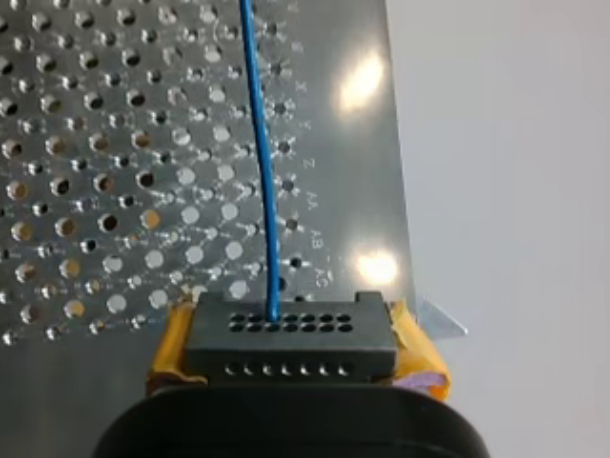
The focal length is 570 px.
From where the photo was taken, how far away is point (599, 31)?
348 mm

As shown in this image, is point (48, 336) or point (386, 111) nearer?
point (48, 336)

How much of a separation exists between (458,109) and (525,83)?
44mm

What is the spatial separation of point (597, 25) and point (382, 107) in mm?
148

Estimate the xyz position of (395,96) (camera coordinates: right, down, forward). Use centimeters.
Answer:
(4.9, -7.2, 31.9)

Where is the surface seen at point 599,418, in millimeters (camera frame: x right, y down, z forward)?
(179, 116, 356)

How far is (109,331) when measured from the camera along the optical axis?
0.904ft

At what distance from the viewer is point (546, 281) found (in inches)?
13.54

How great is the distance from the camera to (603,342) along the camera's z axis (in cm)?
35.4

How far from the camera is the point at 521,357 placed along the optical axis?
34.2 centimetres

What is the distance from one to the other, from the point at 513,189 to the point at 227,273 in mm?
173

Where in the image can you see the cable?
(264, 172)

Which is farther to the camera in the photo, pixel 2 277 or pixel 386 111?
pixel 386 111

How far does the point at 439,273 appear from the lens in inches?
12.94

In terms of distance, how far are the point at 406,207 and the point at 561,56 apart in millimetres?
127

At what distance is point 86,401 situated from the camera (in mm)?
272

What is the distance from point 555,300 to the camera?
34.6 centimetres

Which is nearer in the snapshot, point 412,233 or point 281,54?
point 281,54
